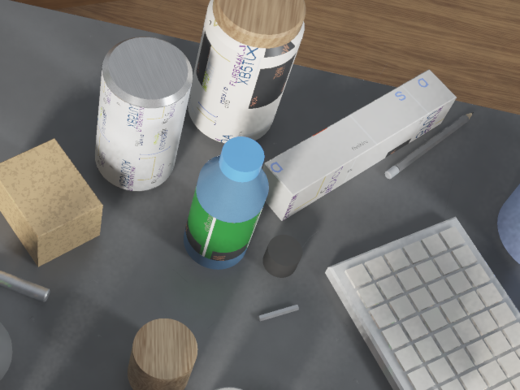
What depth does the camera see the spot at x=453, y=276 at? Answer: 76.0 centimetres.
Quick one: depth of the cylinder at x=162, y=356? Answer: 64.3 centimetres.
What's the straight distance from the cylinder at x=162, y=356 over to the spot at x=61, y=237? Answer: 12.5 centimetres.
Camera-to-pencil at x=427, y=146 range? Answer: 83.9 centimetres.
